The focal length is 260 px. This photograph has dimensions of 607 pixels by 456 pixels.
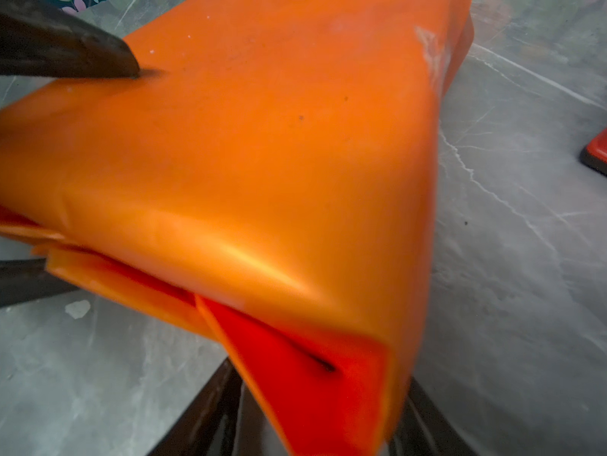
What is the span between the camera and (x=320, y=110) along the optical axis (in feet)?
0.260

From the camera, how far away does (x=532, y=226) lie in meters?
0.123

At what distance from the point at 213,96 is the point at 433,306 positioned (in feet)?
0.380

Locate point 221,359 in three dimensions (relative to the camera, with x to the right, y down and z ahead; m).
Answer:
(-0.034, 0.051, 0.109)

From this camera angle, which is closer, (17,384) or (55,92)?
(55,92)

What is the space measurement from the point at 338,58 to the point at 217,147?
0.059 metres

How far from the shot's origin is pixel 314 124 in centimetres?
7.5

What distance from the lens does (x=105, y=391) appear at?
108mm

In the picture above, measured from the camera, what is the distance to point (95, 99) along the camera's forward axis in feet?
0.284

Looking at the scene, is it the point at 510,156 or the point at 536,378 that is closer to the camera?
the point at 536,378

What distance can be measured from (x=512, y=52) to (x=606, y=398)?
244 millimetres

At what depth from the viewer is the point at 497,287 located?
0.362 feet

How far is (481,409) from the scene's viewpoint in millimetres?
89

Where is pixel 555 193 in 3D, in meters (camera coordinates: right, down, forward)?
(0.135, -0.017, 0.132)

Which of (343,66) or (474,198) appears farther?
(474,198)

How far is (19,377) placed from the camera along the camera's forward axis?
0.378ft

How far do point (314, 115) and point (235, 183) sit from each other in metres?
0.032

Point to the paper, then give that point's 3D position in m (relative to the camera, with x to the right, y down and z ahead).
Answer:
(243, 158), at (-0.016, -0.018, 0.070)
